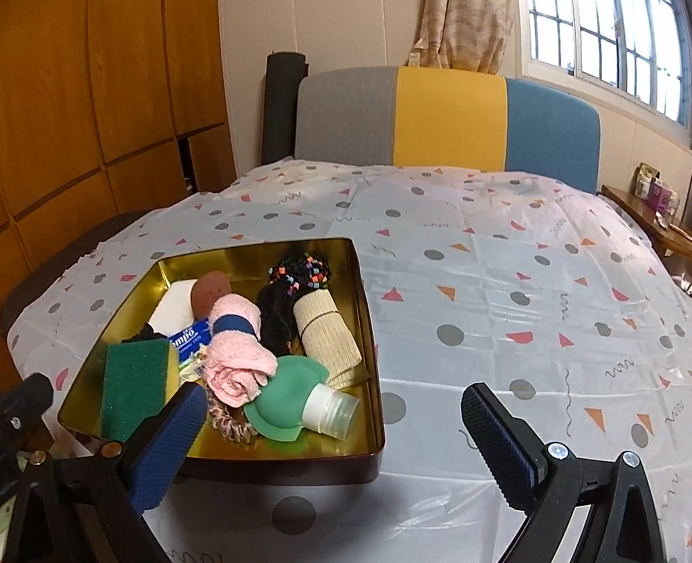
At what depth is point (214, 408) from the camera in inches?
8.49

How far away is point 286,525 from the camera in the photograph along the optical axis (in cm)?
15.5

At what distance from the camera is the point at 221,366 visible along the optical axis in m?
0.192

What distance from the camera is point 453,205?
25.06 inches

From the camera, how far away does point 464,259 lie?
43.4cm

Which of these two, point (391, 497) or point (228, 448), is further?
point (228, 448)

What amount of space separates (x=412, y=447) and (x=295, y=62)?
4.375 ft

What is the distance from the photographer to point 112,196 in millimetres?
799

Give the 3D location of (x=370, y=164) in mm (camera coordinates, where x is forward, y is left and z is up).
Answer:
(1002, -87, 405)

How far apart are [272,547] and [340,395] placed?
0.124 metres

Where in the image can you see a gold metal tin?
[361, 305]

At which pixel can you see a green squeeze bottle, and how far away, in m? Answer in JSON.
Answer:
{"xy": [297, 400], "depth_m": 0.203}

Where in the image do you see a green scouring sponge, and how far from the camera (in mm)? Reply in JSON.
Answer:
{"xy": [130, 385], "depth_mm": 196}

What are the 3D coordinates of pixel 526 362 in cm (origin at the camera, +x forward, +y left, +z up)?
(27.2, -19.0, -8.2)

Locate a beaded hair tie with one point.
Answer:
(302,270)

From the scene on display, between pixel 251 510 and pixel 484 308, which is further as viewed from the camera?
pixel 484 308

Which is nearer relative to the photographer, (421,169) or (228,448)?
(228,448)

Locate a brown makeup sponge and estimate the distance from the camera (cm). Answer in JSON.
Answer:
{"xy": [210, 290], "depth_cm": 30.7}

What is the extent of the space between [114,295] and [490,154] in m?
1.059

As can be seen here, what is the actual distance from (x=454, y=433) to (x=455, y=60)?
3.894 feet

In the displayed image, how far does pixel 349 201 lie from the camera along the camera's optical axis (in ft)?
2.028

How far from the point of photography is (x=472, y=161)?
0.887 meters

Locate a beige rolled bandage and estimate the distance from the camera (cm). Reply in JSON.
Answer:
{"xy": [326, 340], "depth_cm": 25.5}
